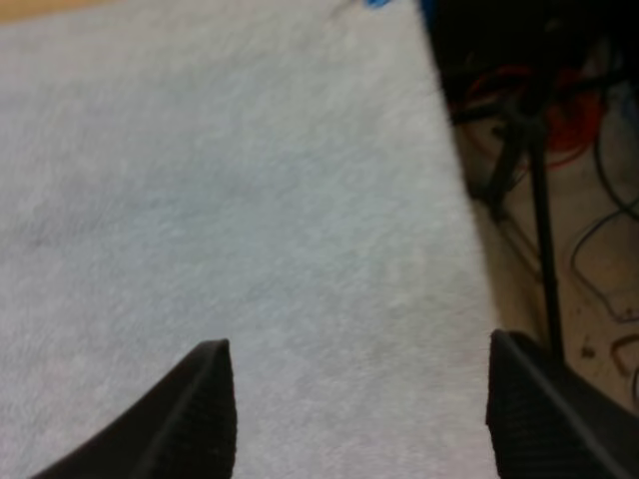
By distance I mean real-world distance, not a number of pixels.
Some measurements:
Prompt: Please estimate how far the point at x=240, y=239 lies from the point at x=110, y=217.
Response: About 92 millimetres

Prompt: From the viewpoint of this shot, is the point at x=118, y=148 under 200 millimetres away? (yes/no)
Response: No

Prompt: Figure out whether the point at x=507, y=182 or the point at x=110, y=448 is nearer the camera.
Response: The point at x=110, y=448

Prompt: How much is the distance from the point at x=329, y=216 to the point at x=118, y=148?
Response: About 162 millimetres

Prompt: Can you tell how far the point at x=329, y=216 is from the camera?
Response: About 416 millimetres

